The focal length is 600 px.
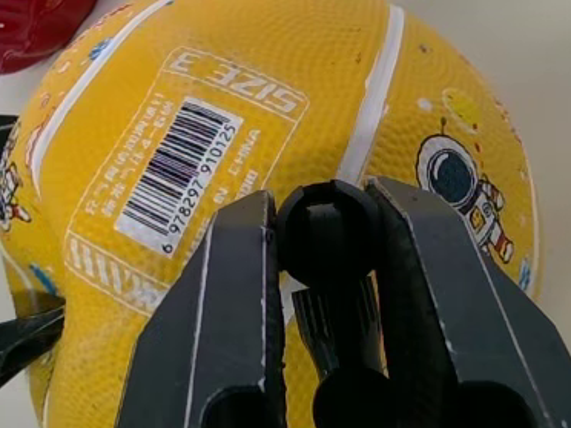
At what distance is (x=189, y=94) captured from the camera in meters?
0.13

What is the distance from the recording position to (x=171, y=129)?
127 millimetres

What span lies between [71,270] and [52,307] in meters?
0.04

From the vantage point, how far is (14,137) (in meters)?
0.16

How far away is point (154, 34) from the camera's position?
14.1cm

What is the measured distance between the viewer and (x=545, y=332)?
6.6cm

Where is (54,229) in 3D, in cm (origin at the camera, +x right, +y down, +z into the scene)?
(-5.3, 0.3, 13.6)

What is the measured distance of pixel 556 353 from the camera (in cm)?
6.5

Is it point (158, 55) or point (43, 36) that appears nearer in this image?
point (158, 55)

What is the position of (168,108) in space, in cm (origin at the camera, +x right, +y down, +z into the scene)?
(-2.6, -2.3, 12.9)

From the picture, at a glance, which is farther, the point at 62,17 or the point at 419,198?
the point at 62,17

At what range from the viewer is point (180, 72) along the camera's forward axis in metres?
0.13

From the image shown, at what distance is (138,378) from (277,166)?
6.6 centimetres

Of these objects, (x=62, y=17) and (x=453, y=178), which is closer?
(x=453, y=178)

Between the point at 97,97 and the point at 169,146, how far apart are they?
26mm

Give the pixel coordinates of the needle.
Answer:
[326,266]

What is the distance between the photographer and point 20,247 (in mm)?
160

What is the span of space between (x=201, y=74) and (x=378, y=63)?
40 mm
